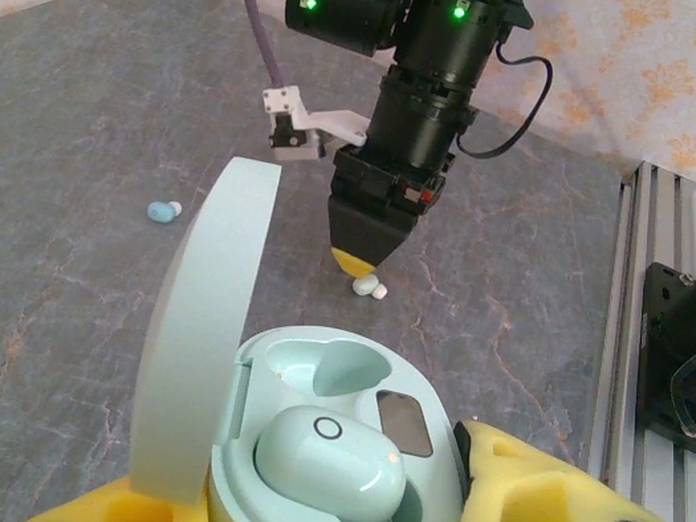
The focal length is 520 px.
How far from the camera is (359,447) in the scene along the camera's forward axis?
0.072m

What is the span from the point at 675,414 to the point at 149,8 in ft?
2.363

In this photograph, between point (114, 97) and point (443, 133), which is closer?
point (443, 133)

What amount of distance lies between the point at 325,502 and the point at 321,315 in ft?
1.073

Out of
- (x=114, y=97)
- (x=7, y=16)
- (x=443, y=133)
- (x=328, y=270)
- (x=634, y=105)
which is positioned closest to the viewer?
(x=443, y=133)

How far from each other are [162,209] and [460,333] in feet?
0.842

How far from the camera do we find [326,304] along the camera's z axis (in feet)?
1.323

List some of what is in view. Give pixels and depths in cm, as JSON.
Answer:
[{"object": "pale blue earbud", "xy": [161, 213], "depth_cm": 41.1}, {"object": "seated mint earbud", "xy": [330, 465], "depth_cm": 6.8}]

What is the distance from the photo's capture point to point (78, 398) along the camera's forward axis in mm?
307

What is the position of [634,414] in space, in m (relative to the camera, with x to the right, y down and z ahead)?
(0.220, 0.118, 0.404)

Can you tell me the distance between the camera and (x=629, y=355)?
1.452 ft

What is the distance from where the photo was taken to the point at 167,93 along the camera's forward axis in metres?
0.543

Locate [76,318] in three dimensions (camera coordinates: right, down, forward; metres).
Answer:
(-0.183, 0.039, 0.342)

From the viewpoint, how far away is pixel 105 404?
0.308 meters

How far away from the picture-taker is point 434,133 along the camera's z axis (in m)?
0.331

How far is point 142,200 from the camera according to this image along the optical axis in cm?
43.0

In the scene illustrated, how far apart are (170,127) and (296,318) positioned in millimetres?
250

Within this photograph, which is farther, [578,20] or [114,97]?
[578,20]
